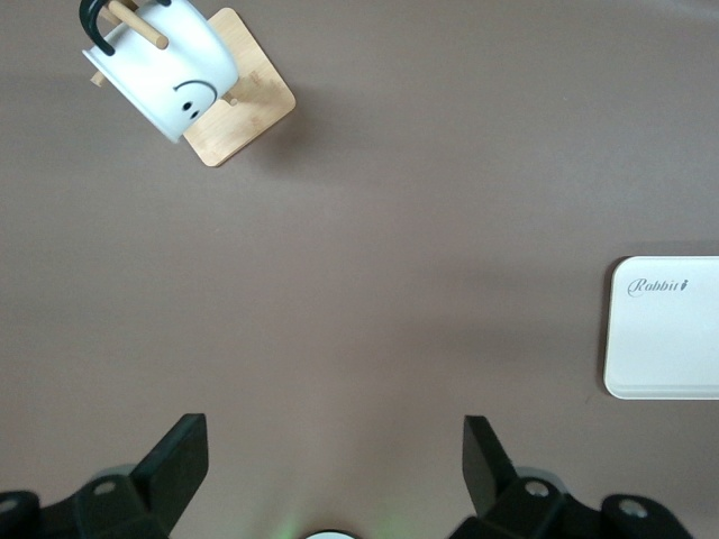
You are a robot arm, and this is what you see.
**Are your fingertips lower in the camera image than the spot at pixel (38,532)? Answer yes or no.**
No

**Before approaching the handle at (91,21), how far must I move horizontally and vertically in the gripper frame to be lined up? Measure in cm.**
18.1 centimetres to the left, then 22.7 centimetres up

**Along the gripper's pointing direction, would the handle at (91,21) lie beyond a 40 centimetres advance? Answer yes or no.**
No

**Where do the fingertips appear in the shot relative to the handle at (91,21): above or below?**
Below

